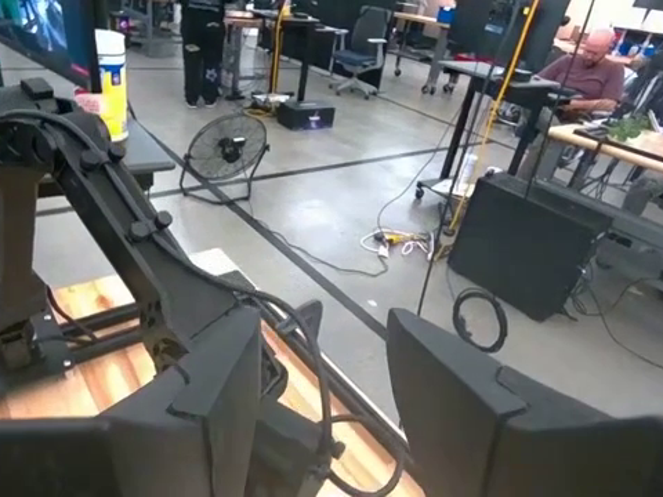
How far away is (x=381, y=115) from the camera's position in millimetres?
5427

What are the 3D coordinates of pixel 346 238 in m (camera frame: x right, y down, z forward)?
(0.083, -0.064, 2.816)

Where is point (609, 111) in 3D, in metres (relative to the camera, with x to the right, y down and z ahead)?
(1.778, -0.883, 3.050)

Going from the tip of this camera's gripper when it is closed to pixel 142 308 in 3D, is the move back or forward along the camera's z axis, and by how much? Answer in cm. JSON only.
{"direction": "forward", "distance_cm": 21.2}

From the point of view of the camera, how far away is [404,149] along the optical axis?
4466 millimetres

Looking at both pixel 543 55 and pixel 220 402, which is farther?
pixel 543 55

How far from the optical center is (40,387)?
1.840 ft

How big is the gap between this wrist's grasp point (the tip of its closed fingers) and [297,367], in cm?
60.7

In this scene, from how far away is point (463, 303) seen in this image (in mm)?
2341

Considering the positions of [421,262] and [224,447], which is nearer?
[224,447]

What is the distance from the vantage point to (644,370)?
223.8 cm

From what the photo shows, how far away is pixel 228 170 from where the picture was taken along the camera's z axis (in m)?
2.942

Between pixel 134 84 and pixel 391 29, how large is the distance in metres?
3.358

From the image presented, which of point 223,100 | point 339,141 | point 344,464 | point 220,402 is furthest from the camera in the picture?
point 223,100

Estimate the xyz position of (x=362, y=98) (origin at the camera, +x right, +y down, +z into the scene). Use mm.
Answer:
(396, -1978, 5970)

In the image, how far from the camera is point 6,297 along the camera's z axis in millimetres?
472

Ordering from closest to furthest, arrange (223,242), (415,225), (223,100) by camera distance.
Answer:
(223,242) → (415,225) → (223,100)

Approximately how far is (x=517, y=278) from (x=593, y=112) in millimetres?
1373

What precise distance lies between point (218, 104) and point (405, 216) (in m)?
2.653

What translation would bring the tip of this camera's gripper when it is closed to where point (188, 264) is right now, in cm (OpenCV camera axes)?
(-10.8, -0.7, 22.1)

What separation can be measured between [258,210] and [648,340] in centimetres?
228.1

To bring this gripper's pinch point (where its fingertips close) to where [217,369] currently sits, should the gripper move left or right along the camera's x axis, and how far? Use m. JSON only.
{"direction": "left", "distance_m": 0.017}

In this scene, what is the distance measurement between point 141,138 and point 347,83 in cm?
540.0

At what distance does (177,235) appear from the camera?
2.501 metres

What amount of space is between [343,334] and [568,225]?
1149mm

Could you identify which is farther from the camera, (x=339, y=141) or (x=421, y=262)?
(x=339, y=141)

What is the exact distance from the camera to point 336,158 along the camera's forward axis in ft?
13.121
